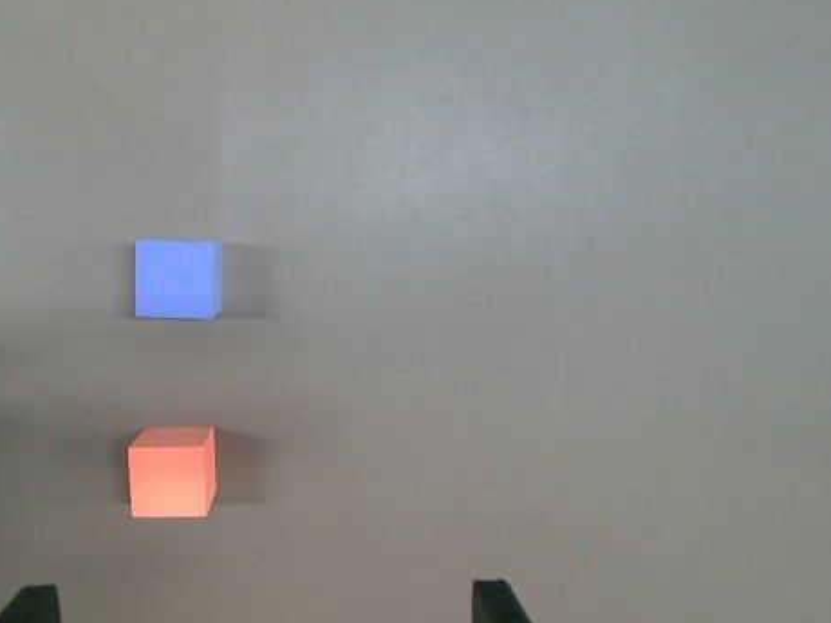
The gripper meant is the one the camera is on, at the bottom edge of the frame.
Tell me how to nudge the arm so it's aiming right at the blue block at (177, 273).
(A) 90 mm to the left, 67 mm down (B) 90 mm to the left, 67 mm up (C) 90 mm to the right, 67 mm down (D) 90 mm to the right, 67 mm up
(B)
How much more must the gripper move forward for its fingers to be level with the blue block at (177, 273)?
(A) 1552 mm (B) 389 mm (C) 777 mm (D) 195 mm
(B)
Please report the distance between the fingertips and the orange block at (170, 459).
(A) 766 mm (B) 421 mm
(B)
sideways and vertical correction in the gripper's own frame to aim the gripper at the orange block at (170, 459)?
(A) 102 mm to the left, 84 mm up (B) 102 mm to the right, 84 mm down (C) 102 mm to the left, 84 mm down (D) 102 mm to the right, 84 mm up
(C)
